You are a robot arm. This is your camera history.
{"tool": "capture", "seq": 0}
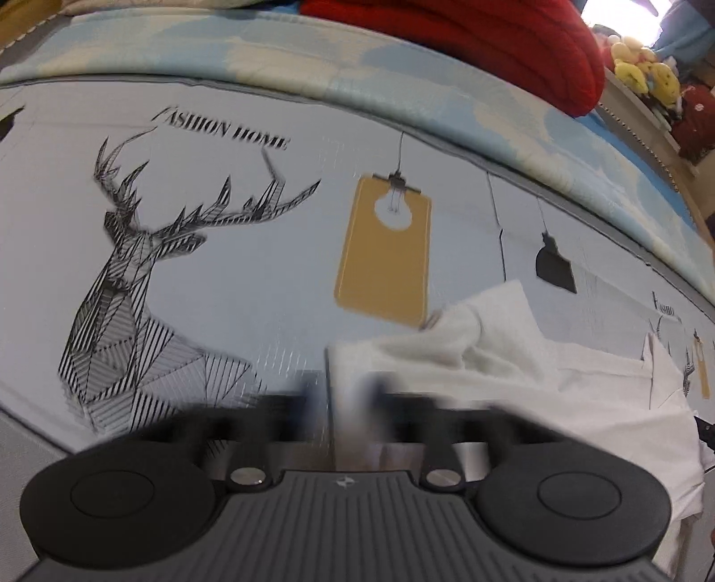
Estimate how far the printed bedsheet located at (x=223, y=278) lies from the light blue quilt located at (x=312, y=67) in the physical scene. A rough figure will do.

27 cm

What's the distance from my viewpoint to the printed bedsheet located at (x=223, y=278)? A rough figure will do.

18 cm

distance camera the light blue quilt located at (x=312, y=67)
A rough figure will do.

30 cm

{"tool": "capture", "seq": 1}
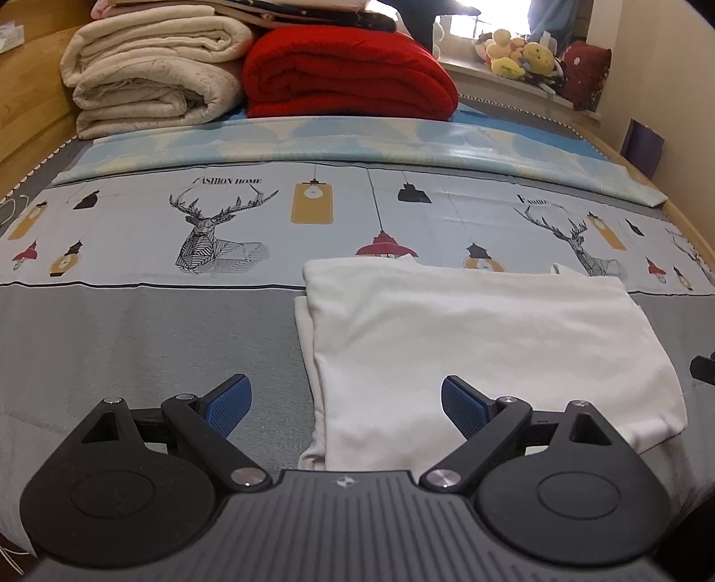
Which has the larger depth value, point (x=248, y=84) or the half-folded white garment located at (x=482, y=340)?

Point (x=248, y=84)

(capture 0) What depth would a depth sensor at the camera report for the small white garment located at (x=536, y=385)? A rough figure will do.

18 cm

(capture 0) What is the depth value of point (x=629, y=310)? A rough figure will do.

28 cm

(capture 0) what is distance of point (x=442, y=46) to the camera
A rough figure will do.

41 cm

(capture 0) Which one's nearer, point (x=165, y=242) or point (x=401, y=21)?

Point (x=165, y=242)

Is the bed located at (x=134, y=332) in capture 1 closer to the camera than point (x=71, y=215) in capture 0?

No

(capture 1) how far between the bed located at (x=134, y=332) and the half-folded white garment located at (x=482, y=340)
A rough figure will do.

36 cm

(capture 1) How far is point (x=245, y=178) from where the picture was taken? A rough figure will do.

53 cm

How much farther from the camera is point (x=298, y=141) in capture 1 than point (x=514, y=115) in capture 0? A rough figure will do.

26 cm

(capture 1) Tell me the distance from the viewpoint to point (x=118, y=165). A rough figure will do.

55 cm

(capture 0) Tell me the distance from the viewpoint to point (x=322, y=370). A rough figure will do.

17 cm

